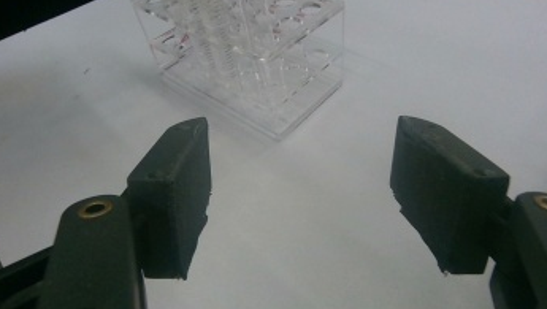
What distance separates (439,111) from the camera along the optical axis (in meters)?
0.253

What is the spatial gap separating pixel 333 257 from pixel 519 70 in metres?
0.220

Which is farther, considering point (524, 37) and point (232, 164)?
point (524, 37)

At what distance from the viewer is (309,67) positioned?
0.831 feet

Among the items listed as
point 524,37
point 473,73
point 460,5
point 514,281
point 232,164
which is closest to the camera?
point 514,281

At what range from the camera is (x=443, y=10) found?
0.340m

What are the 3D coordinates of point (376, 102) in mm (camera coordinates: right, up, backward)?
(80, 41, -267)

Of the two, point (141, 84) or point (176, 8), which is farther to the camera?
point (141, 84)

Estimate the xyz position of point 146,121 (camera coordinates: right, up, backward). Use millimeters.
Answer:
(-105, 28, -286)

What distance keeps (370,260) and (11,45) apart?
45.4cm

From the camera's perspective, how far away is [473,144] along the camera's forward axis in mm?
230

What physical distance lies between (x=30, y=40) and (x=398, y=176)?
461 mm

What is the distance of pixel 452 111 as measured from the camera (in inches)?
9.91

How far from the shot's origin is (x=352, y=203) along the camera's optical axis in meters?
0.213

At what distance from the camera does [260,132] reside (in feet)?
0.856

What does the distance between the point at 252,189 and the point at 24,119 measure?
0.753 ft

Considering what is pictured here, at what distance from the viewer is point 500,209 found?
0.244 ft

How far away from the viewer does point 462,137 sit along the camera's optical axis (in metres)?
0.236

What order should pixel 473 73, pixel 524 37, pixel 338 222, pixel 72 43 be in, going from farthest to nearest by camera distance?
pixel 72 43 > pixel 524 37 > pixel 473 73 > pixel 338 222

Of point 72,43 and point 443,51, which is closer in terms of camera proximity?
point 443,51

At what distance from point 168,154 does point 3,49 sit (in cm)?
44.1

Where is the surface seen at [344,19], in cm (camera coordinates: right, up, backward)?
(7.4, 13.9, -35.1)
